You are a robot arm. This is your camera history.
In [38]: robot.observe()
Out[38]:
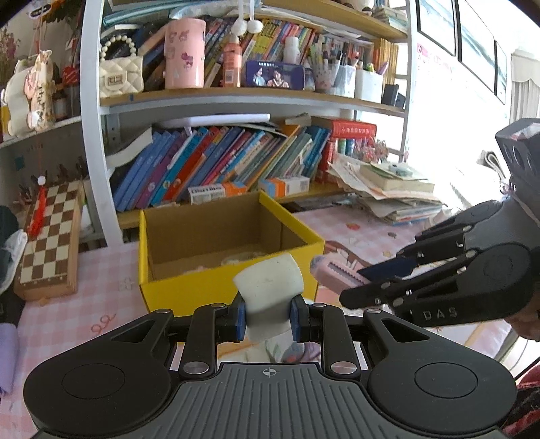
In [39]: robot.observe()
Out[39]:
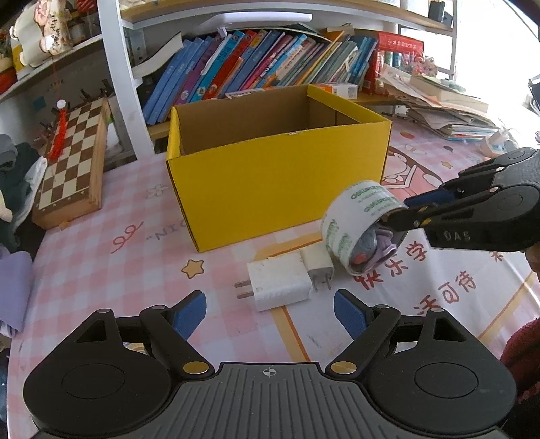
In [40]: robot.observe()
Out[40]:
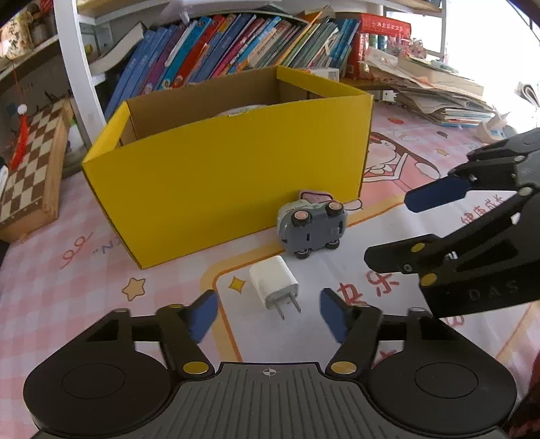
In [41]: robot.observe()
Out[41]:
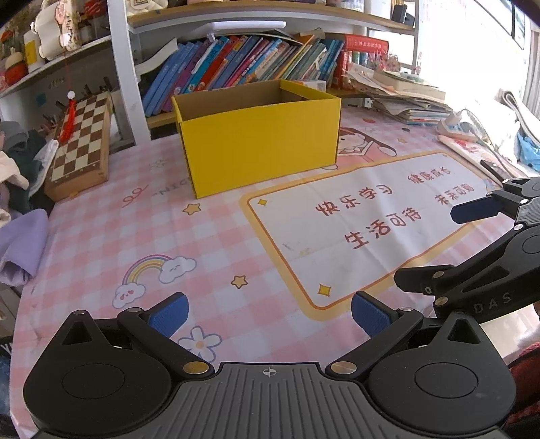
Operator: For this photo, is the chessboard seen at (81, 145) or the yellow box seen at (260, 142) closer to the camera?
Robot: the yellow box
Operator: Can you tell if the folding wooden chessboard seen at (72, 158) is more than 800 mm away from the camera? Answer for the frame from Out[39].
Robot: no
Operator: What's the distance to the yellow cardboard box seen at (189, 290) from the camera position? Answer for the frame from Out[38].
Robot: 269 mm
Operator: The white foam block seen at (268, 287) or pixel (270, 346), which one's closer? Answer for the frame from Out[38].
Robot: the white foam block seen at (268, 287)
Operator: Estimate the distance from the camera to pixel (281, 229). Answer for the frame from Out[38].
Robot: 433 mm
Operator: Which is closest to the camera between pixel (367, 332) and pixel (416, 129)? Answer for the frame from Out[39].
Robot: pixel (367, 332)
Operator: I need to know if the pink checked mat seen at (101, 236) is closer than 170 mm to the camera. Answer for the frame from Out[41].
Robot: no
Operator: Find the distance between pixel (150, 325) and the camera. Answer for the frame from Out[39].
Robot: 80 mm
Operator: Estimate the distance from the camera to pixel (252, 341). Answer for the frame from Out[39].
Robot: 200 mm
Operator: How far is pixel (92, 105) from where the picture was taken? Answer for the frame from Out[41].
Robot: 439 mm
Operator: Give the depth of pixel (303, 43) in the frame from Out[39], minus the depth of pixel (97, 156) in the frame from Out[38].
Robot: 84 mm
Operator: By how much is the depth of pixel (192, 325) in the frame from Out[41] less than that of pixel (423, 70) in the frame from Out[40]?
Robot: 179 mm
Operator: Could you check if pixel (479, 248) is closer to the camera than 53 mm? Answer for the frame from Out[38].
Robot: no
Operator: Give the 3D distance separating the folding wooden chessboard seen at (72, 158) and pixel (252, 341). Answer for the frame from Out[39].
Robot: 439 mm
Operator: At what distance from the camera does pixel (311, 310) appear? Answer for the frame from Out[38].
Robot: 105 mm
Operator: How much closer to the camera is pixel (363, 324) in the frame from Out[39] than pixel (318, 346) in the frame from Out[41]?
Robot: 96 mm
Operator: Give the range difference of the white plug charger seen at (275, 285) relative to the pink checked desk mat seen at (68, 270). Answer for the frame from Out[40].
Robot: -49 mm
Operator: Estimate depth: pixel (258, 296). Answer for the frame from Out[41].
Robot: 234 mm
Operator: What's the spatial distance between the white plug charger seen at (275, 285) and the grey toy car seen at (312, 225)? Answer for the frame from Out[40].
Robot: 59 mm
